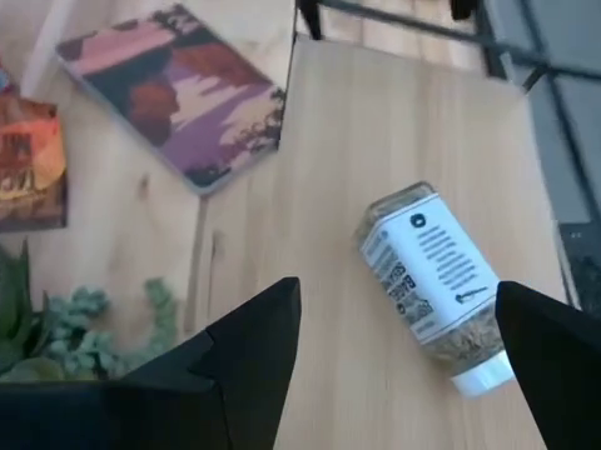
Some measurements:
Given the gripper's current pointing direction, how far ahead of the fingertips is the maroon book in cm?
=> Approximately 36.1 centimetres
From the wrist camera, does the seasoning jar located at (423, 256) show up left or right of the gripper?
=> Right
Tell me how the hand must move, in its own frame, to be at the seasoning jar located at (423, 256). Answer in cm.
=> Right 2.0 centimetres / down 3.1 centimetres / forward 9.1 centimetres
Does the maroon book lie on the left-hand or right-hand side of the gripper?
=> Left
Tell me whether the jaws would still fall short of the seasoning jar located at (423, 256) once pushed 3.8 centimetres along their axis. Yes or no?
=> Yes
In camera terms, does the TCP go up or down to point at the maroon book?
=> Up
